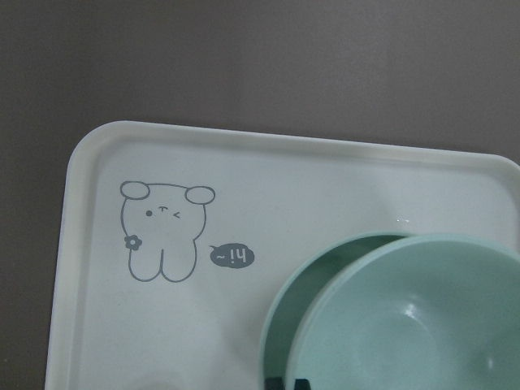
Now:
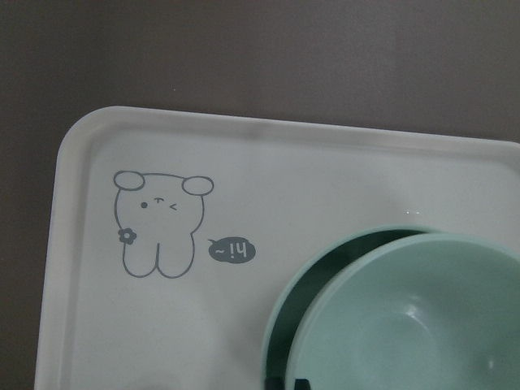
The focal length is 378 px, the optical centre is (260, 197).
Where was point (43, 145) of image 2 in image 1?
[53, 156]
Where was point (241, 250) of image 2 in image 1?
[241, 256]
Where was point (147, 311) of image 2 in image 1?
[152, 313]
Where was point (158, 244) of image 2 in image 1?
[162, 250]
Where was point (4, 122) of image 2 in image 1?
[16, 134]
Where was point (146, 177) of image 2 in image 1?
[151, 187]
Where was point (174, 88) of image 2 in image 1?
[177, 103]
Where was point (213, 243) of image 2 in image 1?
[214, 249]
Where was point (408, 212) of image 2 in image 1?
[397, 220]
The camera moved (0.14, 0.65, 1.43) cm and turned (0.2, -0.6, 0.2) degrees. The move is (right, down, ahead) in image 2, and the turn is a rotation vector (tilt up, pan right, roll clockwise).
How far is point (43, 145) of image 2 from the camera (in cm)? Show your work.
Match in image 1: (53, 156)
Lens distortion: small
With the camera's turn undone = (53, 156) rotated by (-0.2, 0.6, -0.2) degrees = (58, 158)
Disparity in x = 58 - 43 = 15 px
Pixels from centre = 58 - 260 = -202 px
Depth = (focal length * move right - pixels from centre * move ahead) / disparity = (378 * 0.14 - (-202) * 1.43) / 15 = (52.92 - (-288.86)) / 15 = 341.78 / 15 = 22.8 cm
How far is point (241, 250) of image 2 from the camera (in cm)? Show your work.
Match in image 1: (241, 256)
Lens distortion: small
With the camera's turn undone = (241, 256) rotated by (-0.2, 0.6, -0.2) degrees = (245, 257)
Disparity in y = 257 - 250 = 7 px, too small to triangulate
Estimated depth ~ 23.0 cm
